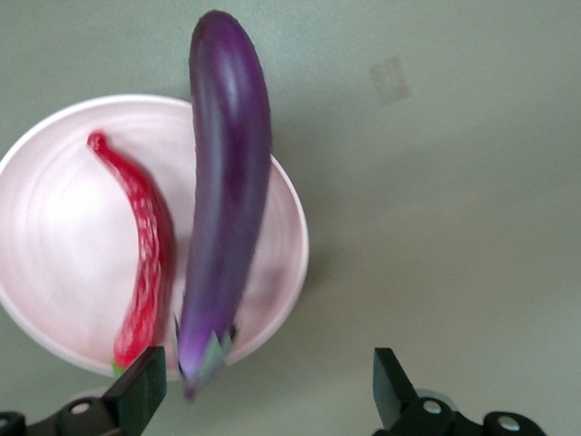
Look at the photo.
Is the pink plate at pixel (55, 236) less than 32 centimetres out from the lens? yes
From where this photo was taken, how far away is the chili at pixel (144, 245)? about 23.3 centimetres
Say the depth of the surface at (534, 331). about 34.9 centimetres
How much distance lies between the pink plate at pixel (55, 236) and the eggplant at pixel (226, 199), point to point? about 13.6 centimetres
Guess how far the eggplant at pixel (226, 199) is from the lens. about 18.5 centimetres
Estimate how far from the lens the surface at (482, 252) is. about 30.6 centimetres
Camera-wise, the surface at (276, 180) or the surface at (345, 314), which is closer? the surface at (276, 180)
